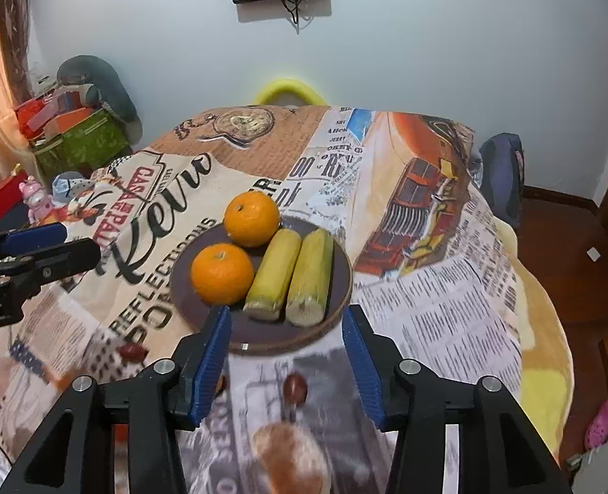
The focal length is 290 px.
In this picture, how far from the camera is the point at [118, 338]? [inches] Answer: Approximately 9.9 in
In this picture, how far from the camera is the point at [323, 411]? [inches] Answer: Approximately 8.2 in
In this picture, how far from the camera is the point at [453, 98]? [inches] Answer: Approximately 42.7 in
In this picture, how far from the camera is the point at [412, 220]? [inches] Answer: Approximately 14.5 in
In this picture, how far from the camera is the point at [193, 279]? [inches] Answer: Approximately 10.5 in
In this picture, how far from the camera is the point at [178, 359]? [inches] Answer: Approximately 3.1 in
